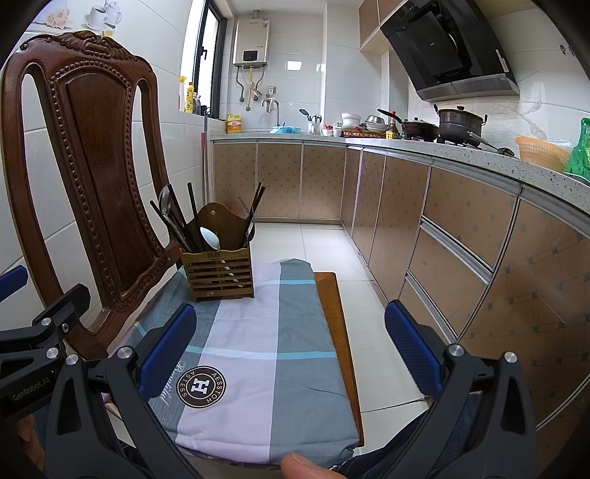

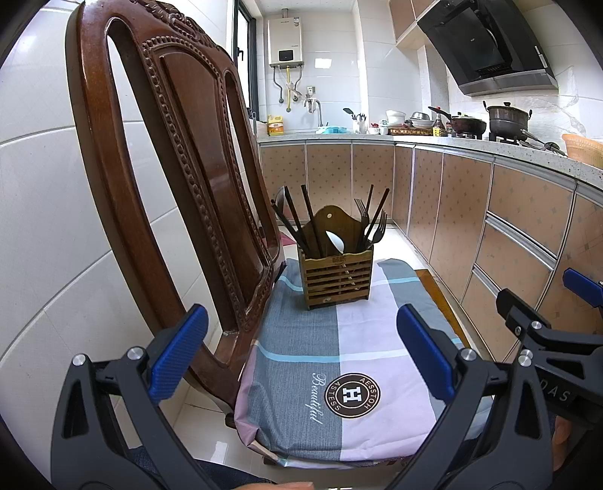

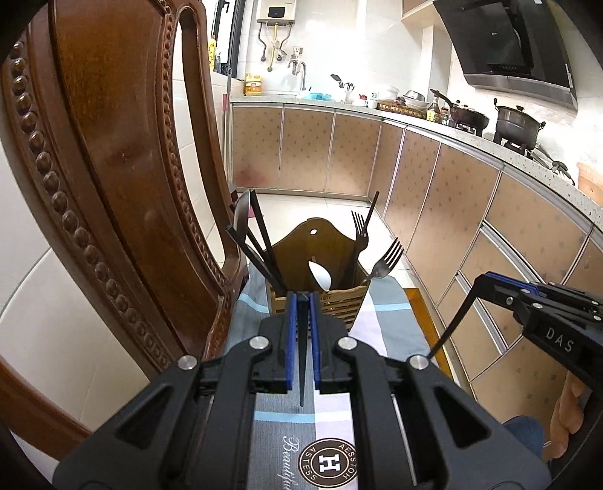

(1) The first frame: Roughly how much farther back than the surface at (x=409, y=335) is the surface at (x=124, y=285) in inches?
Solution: 9.3
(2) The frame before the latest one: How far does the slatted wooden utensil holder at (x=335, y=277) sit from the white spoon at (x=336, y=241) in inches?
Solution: 3.0
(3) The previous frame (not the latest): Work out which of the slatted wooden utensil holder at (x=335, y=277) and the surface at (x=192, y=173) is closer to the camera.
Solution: surface at (x=192, y=173)
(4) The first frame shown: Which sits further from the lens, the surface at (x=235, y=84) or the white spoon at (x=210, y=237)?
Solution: surface at (x=235, y=84)
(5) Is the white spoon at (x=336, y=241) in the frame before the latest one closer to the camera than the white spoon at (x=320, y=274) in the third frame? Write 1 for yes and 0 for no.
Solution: 0
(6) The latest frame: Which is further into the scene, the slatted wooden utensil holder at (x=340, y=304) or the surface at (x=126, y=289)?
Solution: slatted wooden utensil holder at (x=340, y=304)
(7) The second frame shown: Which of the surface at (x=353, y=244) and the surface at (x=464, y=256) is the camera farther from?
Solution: surface at (x=464, y=256)
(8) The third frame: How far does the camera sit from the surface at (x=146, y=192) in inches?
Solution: 6.5
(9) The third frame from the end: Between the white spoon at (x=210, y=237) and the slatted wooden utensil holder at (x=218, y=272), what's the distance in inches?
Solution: 3.0
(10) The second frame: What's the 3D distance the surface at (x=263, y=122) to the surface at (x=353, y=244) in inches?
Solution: 76.4
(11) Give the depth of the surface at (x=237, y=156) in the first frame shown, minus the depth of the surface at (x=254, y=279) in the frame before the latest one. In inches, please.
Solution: 54.4
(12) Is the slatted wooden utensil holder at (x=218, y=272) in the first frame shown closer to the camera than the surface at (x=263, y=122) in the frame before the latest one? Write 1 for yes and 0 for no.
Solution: 1
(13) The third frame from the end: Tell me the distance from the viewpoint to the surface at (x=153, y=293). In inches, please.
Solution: 18.0
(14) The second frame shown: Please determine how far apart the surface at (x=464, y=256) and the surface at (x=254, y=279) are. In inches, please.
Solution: 37.4
